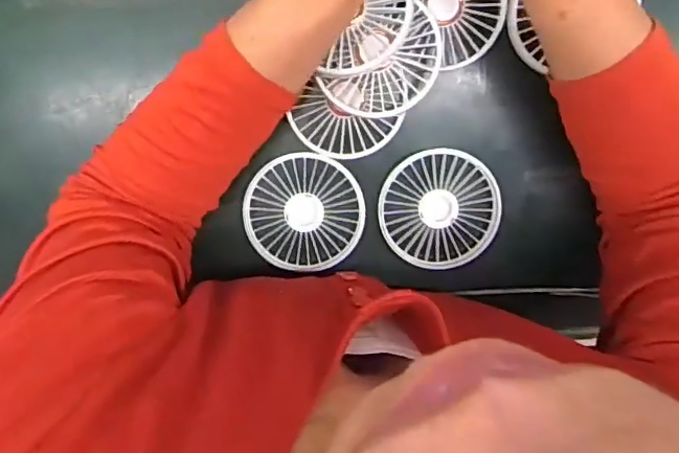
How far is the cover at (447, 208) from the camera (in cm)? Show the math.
Edges: (378, 208), (501, 208)
Real size ≈ 9.3 cm
Apparent size = 501 - 378 = 123 px
Focal length ≈ 590 px
Depth = focal length × real size / apparent size = 590 × 9.3 / 123 = 44.6 cm
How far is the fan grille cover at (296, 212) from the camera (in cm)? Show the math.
Edges: (242, 212), (365, 212)
Real size ≈ 9.3 cm
Apparent size = 365 - 242 = 123 px
Depth = focal length × real size / apparent size = 590 × 9.3 / 123 = 44.6 cm
